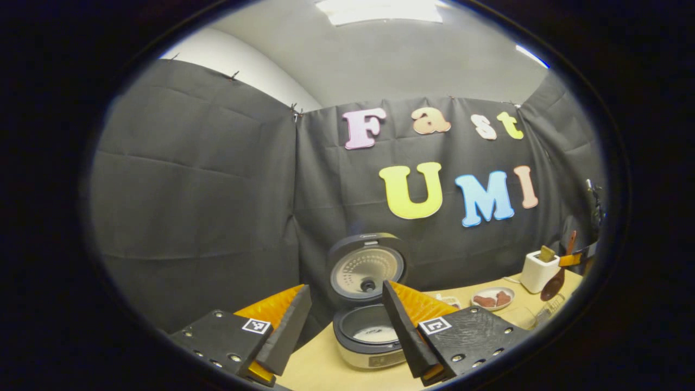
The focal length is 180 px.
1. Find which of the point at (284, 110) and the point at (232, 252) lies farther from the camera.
The point at (284, 110)
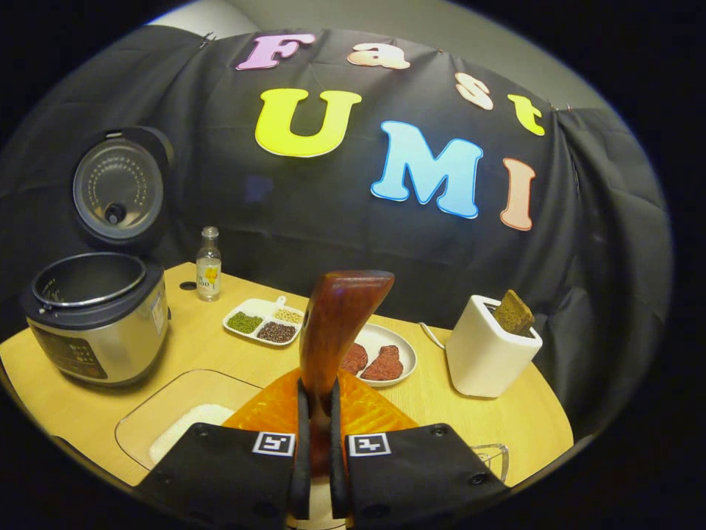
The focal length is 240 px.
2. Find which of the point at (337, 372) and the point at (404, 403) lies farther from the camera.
The point at (404, 403)
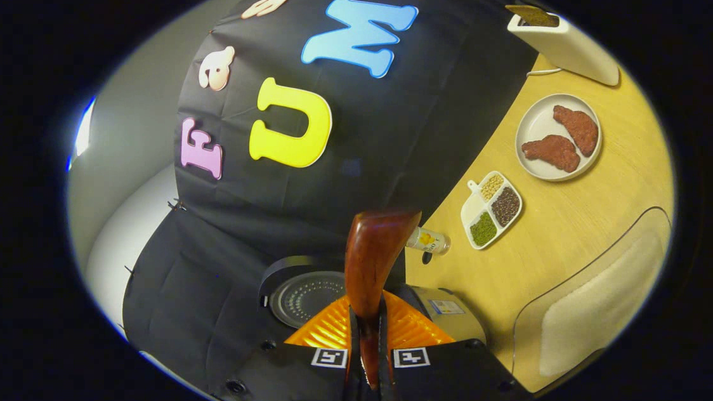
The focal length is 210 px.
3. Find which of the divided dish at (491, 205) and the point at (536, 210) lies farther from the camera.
The divided dish at (491, 205)
